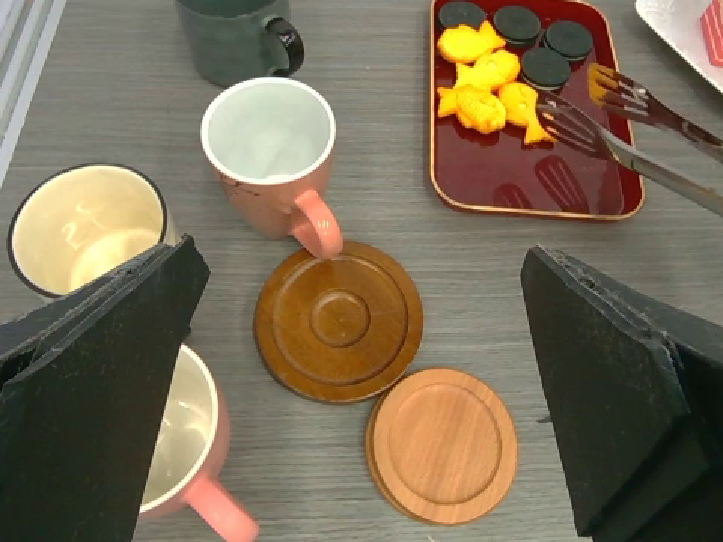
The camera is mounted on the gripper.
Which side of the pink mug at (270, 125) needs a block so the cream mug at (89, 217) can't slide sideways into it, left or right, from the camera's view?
left

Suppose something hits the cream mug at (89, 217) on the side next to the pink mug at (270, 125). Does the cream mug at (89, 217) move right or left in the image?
left

